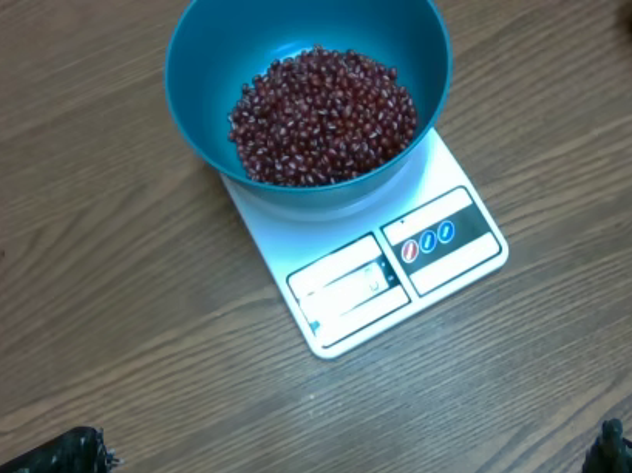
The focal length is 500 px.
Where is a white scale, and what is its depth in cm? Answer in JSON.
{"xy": [373, 257], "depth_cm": 34.4}
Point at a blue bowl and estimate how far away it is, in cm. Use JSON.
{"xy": [235, 33], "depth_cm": 33.4}
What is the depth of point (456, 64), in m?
0.410
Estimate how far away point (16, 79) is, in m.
0.423
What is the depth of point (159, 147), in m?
0.399
